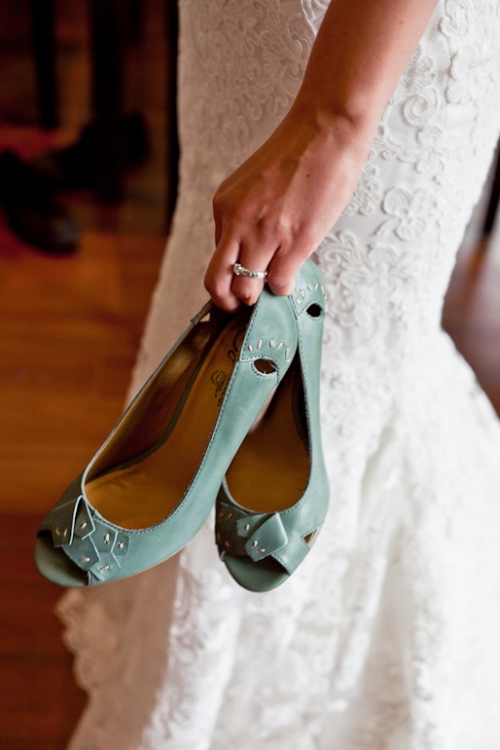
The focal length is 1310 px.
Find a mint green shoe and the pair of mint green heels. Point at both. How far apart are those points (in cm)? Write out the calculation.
Mint green shoe: pixel (280, 464), depth ≈ 91.0 cm
Pair of mint green heels: pixel (209, 455), depth ≈ 81.3 cm
Offset across the image ≈ 4.8 cm
Depth offset = 91.0 - 81.3 = 9.7 cm
Total distance = √(offset across the image² + depth offset²) = √(4.8² + 9.7²) = 10.8 cm
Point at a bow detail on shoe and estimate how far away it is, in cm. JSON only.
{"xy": [87, 538], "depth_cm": 78.3}
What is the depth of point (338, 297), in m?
0.939
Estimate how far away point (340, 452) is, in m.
1.021
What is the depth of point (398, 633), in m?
1.098
